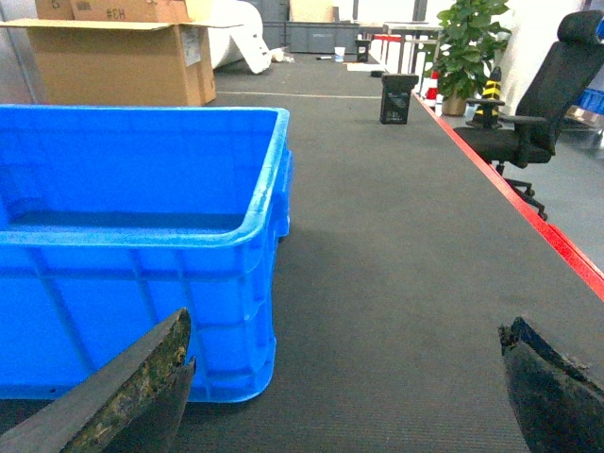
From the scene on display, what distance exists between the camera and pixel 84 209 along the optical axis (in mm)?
576

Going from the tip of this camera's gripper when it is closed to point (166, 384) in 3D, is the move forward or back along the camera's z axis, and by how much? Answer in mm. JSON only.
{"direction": "back", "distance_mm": 22}

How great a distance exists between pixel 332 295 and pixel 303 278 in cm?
4.7

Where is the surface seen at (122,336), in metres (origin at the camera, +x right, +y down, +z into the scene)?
(-0.137, 0.075, 0.281)

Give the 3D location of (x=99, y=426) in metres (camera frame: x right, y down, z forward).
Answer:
(-0.035, 0.032, 0.064)

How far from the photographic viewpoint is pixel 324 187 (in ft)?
2.387

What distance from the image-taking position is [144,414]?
0.072m

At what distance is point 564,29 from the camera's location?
6.720 ft

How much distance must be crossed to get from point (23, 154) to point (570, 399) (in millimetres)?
665

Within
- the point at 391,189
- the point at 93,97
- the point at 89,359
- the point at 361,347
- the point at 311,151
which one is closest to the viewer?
the point at 89,359

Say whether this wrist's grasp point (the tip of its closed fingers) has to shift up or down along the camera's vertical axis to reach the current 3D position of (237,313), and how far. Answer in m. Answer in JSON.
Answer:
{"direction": "down", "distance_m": 0.034}

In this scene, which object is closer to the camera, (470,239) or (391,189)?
(470,239)

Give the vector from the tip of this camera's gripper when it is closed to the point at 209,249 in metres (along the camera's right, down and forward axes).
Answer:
(-0.069, -0.014, 0.129)

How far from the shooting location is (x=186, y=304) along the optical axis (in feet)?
0.858

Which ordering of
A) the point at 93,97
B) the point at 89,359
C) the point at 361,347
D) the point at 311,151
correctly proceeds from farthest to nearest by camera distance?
the point at 93,97 > the point at 311,151 > the point at 361,347 > the point at 89,359

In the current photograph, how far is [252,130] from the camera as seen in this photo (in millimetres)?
511

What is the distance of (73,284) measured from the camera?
0.253 meters

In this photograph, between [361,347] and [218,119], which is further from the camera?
[218,119]

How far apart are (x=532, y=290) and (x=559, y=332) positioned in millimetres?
72

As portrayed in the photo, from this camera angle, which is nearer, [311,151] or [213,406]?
[213,406]

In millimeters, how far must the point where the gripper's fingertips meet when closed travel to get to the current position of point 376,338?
307

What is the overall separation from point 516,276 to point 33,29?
137.0 cm

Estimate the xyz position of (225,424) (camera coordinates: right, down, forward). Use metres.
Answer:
(-0.068, 0.154, 0.310)

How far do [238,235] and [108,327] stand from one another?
0.420ft

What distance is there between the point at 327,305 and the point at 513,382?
13.46 inches

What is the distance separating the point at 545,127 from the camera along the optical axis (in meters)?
2.019

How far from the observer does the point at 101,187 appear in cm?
55.8
